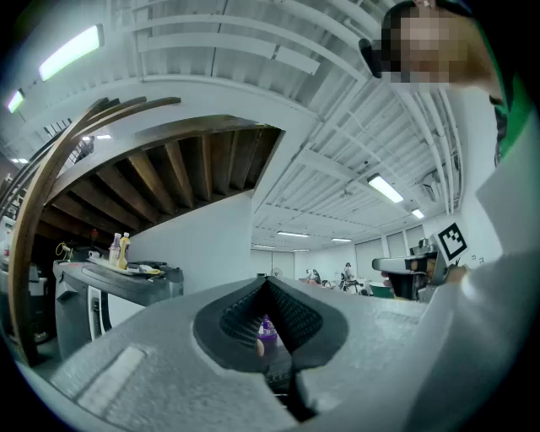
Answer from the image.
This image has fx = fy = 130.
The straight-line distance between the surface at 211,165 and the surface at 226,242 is 1.09 m.
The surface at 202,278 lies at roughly 1.53 m from the camera.
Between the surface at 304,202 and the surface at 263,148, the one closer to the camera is the surface at 263,148.
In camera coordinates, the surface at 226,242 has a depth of 1.83 m.
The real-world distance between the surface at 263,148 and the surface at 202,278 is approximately 1.89 m.
